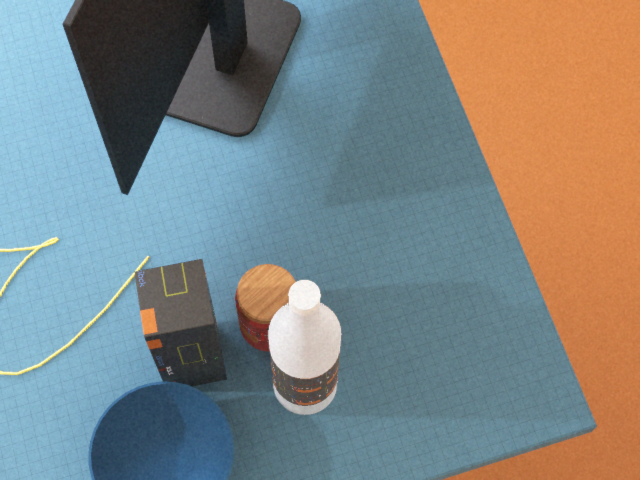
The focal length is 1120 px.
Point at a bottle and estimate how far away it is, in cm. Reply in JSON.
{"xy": [304, 351], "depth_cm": 113.5}
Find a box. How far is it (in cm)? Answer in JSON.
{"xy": [180, 323], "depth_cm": 115.3}
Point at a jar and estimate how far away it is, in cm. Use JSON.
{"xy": [261, 301], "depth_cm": 126.3}
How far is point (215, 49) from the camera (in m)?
1.451
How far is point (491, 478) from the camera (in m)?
2.011
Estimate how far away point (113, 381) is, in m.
1.338
